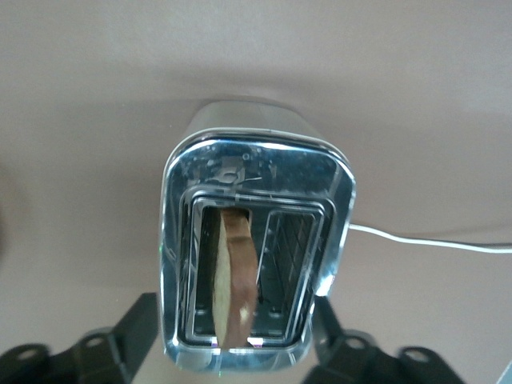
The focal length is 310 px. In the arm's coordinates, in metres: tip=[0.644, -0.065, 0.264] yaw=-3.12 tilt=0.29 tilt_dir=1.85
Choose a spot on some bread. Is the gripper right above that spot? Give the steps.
Bread: at (235, 288)
Where the gripper would land: (235, 250)
Gap right in the image ≈ 0.000 m
Gap up in the image ≈ -0.020 m
Image right, in the arm's axes = (cos(yaw), sin(yaw)) = (cos(-3.12), sin(-3.12)) = (-1.000, -0.022)
Image up, in the arm's axes = (-sin(yaw), cos(yaw)) = (0.022, -1.000)
Move = gap right × image right + gap up × image up = 0.000 × (-1.000, -0.022) + (-0.020) × (0.022, -1.000) = (0.000, 0.020) m
New position = tip + move = (0.644, -0.065) + (0.000, 0.020) = (0.644, -0.045) m
Length of the move = √(0.000² + 0.020²) = 0.02000 m
Lined up (within 0.02 m)? 0.02000 ≥ 0.02, so no
